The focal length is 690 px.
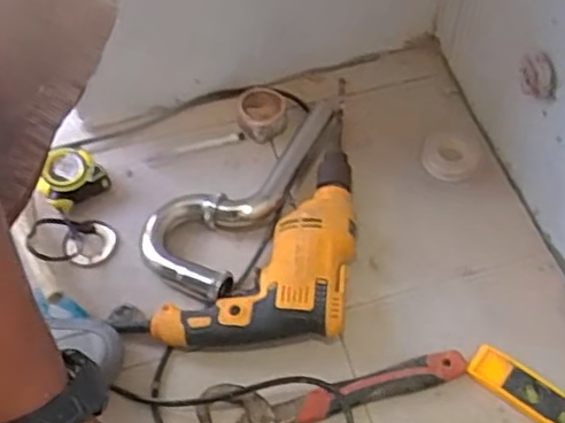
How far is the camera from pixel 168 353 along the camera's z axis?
0.739 m

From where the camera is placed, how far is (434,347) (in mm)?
717

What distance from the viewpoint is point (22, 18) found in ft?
1.359

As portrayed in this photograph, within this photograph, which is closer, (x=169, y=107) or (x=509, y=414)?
(x=509, y=414)

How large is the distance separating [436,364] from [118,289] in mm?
359

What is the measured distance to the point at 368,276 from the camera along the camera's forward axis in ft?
2.568

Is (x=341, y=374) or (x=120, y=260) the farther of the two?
(x=120, y=260)

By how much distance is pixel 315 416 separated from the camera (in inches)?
26.65

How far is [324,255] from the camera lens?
0.734m

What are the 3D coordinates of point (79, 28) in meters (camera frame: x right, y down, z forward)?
(-0.126, -0.114, 0.439)

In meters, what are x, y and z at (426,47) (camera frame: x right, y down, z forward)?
(0.202, -0.228, 0.970)

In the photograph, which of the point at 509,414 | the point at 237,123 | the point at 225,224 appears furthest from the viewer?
the point at 237,123

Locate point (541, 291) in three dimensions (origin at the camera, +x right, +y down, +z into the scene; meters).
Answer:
(0.289, 0.089, 0.760)

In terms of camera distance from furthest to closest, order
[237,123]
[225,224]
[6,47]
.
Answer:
1. [237,123]
2. [225,224]
3. [6,47]

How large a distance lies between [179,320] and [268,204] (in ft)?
0.590

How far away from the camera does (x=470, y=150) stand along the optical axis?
870mm

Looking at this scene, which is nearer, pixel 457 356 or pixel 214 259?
pixel 457 356

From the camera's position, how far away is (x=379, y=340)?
0.728 meters

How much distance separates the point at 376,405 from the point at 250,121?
39.2cm

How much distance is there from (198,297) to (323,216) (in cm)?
16.3

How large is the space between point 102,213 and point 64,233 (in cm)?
5.3

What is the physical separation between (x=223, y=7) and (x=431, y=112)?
1.011 ft

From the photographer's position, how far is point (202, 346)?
0.734 m
